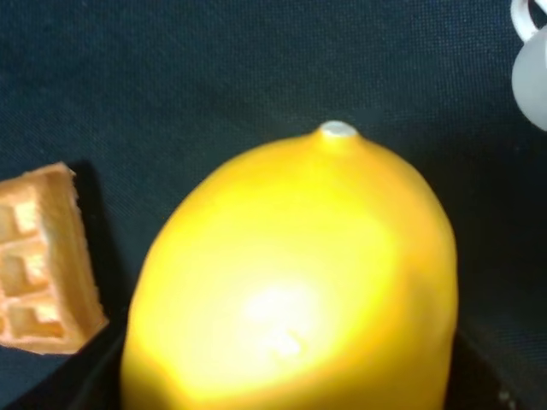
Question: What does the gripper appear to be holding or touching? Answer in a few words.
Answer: A rounded yellow fruit-like object

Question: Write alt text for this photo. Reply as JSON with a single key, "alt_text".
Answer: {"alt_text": "Close-up of a shiny yellow fruit-like object on dark cloth, with part of a waffle on the left and part of a white object at the upper right."}

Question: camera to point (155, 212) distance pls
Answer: 250 millimetres

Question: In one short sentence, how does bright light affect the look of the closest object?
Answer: It leaves a washed-out glare on the front of the object.

